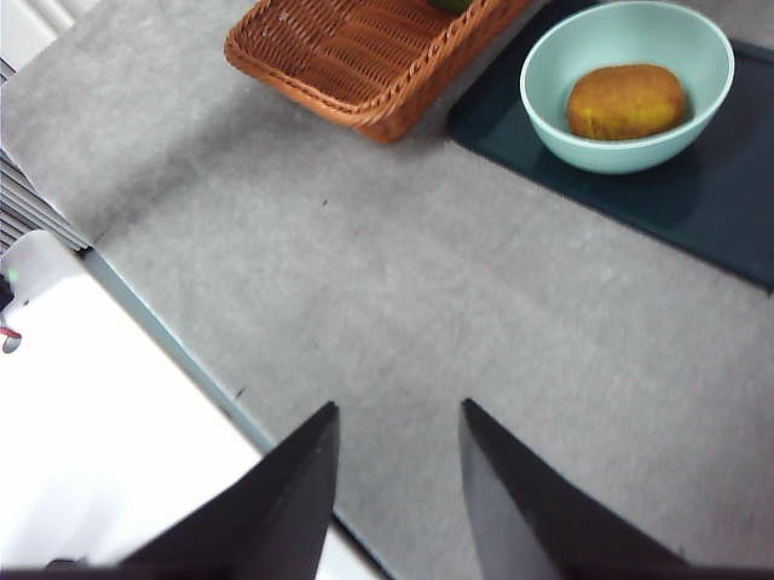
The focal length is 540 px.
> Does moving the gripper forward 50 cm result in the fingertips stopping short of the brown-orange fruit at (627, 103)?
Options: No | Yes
No
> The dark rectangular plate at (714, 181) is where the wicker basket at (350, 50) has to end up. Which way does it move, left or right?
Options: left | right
right
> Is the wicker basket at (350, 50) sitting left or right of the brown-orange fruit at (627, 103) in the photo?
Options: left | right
left
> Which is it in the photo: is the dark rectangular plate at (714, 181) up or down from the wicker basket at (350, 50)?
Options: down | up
down
